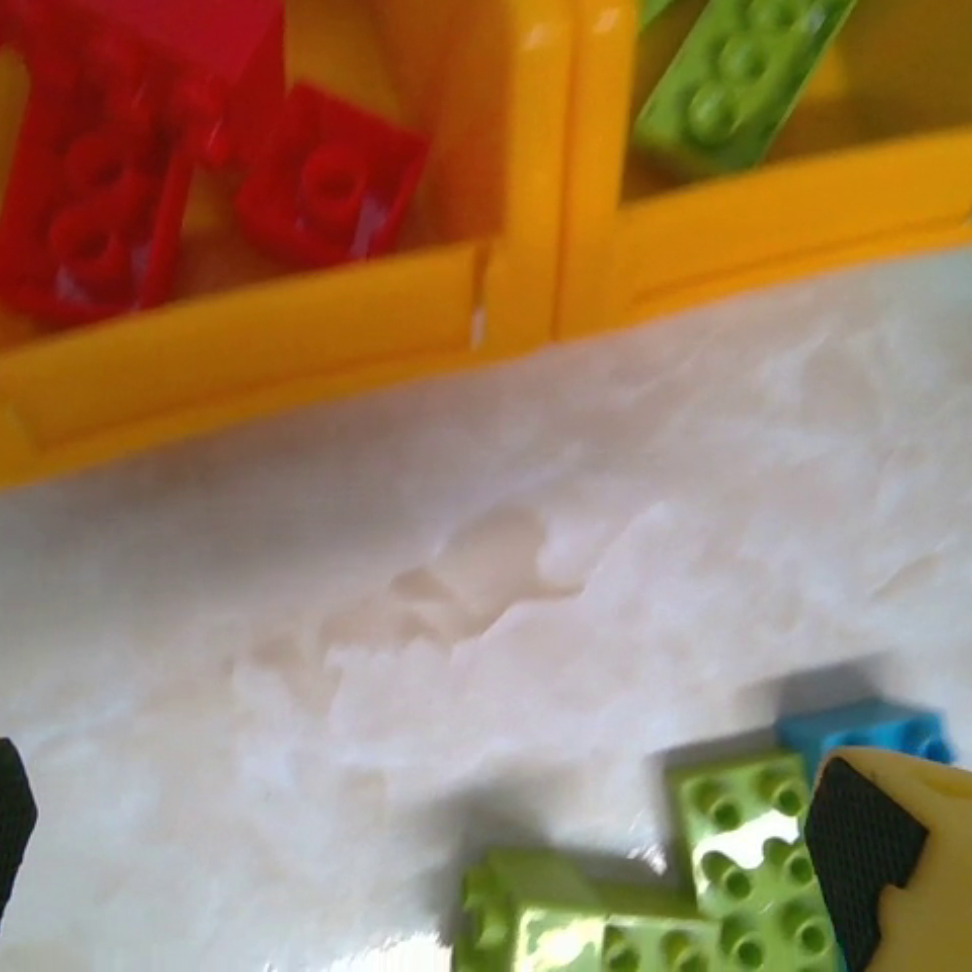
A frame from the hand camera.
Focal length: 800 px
Relative to the end effector, the lime green lego @ <717, 110> falls on the right.
The Euclidean distance from the gripper fingertips to the orange bin @ <924, 140> is 0.17 m.
To point right at the lime green lego @ <717, 110>, the image-frame shift for the gripper is up.
Counting only the direction the gripper points, the lime green lego @ <717, 110> is ahead of the jaw tips by 0.15 m.
